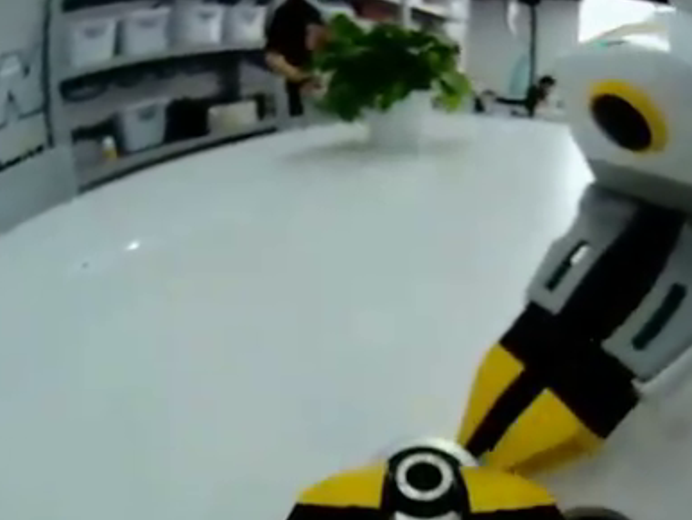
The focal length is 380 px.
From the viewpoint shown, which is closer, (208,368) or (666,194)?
(666,194)

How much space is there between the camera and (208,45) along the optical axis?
1841 millimetres

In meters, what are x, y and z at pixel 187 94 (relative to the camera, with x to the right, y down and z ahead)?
(-1.162, -1.169, 2.374)

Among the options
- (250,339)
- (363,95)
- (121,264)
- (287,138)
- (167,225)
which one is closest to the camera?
(250,339)

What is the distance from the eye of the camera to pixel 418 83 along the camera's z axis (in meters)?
0.690

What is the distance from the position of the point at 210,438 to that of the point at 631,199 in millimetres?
211

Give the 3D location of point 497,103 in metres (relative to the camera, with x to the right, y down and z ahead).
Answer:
(0.801, -0.892, 1.880)

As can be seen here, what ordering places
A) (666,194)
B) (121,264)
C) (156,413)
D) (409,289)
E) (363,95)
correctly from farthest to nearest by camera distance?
(363,95) > (121,264) > (409,289) > (156,413) > (666,194)

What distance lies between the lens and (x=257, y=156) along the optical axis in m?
0.824

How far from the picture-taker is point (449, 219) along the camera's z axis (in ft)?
1.268

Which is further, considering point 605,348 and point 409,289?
point 409,289

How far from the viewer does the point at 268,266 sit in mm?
319

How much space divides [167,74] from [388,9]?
219.4cm

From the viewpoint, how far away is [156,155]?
190.3cm

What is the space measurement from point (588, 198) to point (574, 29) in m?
5.508

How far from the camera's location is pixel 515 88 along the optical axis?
5.963 ft

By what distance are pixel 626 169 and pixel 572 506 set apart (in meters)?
0.129

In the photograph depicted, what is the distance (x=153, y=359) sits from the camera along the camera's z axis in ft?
0.708

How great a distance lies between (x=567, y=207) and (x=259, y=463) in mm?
441

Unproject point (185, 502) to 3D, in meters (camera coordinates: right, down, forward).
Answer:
(-0.073, 0.098, 0.127)

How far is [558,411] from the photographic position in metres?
0.101

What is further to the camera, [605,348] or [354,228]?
[354,228]

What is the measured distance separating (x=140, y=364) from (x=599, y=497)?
25.6 centimetres
